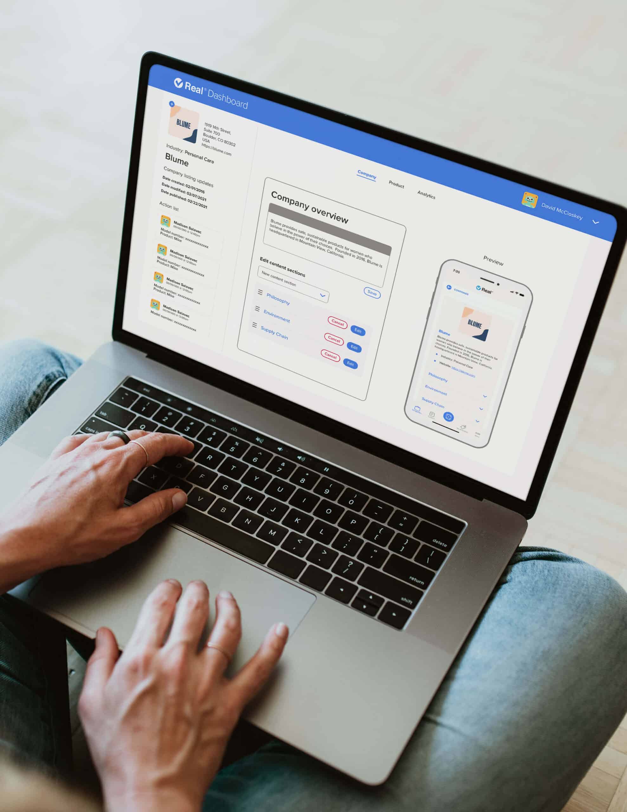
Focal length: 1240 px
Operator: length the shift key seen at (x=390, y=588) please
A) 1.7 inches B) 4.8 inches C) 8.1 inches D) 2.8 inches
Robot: A)
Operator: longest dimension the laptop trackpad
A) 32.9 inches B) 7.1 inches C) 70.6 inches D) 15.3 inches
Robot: B)
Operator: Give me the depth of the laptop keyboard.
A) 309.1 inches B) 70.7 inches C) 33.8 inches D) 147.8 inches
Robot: C)
